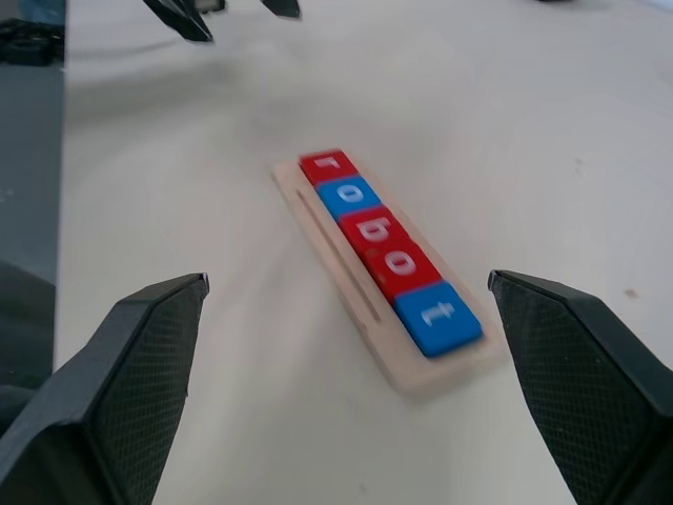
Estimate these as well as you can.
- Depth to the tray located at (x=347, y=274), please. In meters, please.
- Around 0.212 meters
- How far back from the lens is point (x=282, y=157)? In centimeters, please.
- Around 28.2 centimeters
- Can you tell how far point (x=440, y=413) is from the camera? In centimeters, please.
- Around 17.3 centimeters
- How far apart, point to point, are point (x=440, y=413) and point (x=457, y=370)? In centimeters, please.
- Around 2.0 centimeters
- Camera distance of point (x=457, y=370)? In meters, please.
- Around 0.179 meters
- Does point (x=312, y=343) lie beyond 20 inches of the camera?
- No
